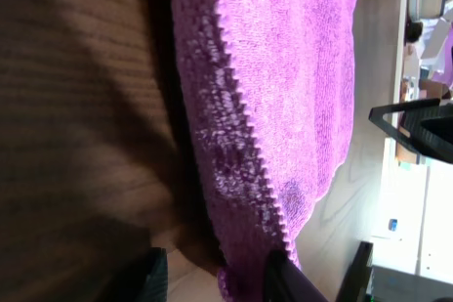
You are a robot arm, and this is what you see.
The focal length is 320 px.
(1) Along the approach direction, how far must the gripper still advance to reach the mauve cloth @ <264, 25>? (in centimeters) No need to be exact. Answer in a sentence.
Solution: The mauve cloth @ <264, 25> is 8 cm ahead.
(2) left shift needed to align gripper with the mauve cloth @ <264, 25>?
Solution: no
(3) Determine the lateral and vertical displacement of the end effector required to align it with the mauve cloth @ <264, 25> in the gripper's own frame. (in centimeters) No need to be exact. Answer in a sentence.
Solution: It's 2 cm to the right and 6 cm up in the gripper's frame.
